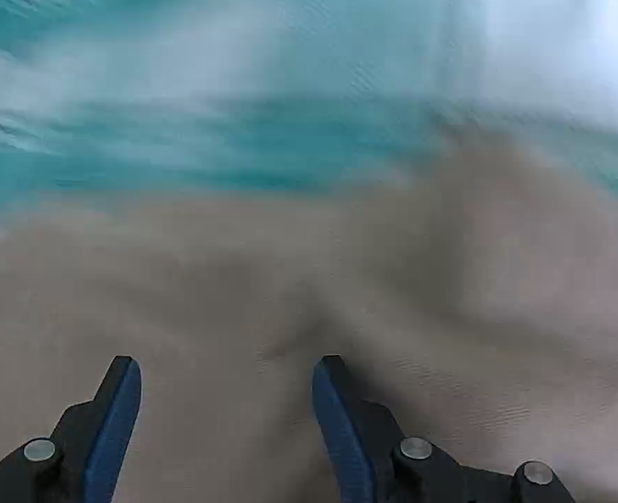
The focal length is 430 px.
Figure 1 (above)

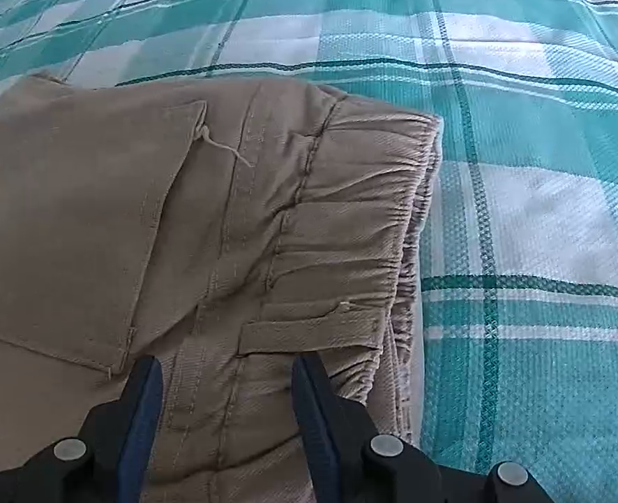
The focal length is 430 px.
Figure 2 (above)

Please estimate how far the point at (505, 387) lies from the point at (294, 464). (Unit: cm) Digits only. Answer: 8.1
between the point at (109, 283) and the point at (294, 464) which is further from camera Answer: point at (109, 283)
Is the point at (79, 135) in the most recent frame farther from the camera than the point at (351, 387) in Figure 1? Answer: yes
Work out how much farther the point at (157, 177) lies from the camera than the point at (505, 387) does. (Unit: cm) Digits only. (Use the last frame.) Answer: 2.2
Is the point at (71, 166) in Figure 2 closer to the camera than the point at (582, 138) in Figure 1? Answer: no
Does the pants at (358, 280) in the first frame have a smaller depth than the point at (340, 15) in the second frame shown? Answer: yes
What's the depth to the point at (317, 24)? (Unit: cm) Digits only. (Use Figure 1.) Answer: 18.8
